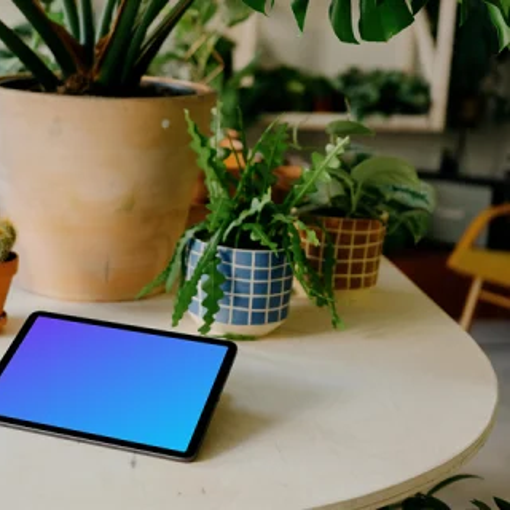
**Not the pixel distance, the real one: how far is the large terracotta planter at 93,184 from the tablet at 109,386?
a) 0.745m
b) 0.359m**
b) 0.359m

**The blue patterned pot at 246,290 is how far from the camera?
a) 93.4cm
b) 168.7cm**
b) 168.7cm

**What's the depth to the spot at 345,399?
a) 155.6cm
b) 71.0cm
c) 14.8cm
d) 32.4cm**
a) 155.6cm

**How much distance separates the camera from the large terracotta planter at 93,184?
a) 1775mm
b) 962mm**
a) 1775mm

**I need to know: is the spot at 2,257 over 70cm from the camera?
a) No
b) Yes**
b) Yes

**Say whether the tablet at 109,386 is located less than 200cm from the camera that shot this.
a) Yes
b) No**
a) Yes

